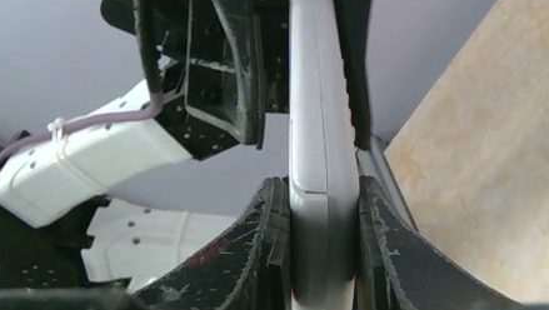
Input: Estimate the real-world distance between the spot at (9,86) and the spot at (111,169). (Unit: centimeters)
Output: ~40.9 centimeters
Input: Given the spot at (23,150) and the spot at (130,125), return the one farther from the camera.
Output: the spot at (23,150)
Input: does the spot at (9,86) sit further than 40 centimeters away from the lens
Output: yes
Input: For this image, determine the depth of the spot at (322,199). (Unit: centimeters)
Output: ~11.9 centimeters
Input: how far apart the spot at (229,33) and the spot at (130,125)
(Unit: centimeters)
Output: ~21.1 centimeters
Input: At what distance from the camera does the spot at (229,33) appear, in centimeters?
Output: ~21.2 centimeters
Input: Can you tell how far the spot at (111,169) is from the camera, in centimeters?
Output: ~44.2 centimeters
